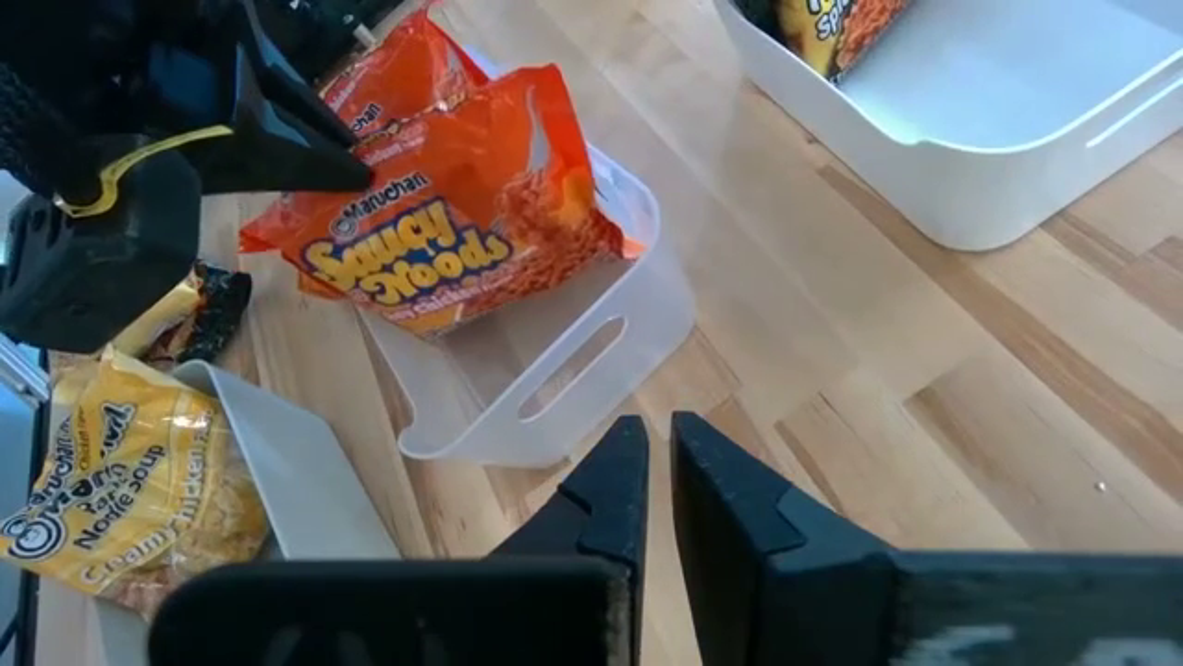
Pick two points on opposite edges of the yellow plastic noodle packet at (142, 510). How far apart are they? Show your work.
Actual span ≈ 11.2 cm
Edge pixels: (100, 596), (201, 394)
Span in pixels = √((201 - 100)² + (596 - 394)²) = 226 px
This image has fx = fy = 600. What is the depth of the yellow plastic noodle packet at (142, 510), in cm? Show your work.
Distance = focal length · actual span / span in pixels = 600 · 11.2 / 226 = 29.7 cm
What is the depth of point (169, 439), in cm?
30.0
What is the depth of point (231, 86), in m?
0.180
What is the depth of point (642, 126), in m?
0.351
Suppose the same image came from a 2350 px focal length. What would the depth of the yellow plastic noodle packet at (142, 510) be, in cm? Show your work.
Distance = focal length · actual span / span in pixels = 2350 · 11.2 / 226 = 116.5 cm
